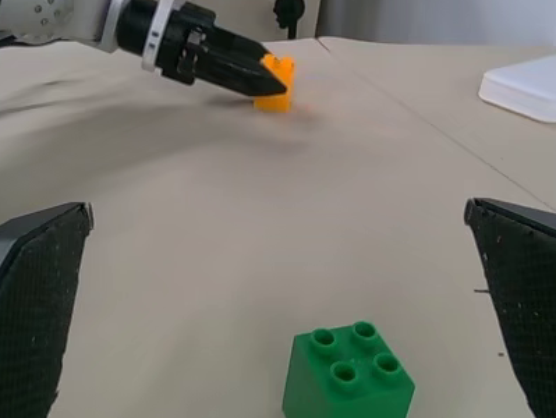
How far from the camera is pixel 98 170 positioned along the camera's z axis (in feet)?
1.15

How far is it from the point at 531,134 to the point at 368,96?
0.492 ft

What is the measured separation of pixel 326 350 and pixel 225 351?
0.212 feet

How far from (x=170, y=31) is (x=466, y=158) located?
9.84 inches

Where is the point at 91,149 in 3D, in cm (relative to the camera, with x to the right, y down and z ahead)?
(-13.0, -4.1, 37.4)

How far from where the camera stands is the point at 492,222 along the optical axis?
97 mm

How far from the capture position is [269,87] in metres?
0.44

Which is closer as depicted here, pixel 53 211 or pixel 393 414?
pixel 53 211

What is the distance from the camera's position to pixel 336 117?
1.566 ft

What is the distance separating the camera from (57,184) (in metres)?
0.33

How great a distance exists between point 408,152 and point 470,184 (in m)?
0.06

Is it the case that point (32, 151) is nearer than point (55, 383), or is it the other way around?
point (55, 383)

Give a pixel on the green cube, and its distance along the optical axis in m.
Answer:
[349,399], 0.173 m

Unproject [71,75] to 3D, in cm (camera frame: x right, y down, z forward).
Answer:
(-19.0, -12.3, 49.3)

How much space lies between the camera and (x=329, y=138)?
438 millimetres

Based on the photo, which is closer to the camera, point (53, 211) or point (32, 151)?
point (53, 211)

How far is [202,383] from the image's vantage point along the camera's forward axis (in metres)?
0.22

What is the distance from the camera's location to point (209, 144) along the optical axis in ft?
1.31
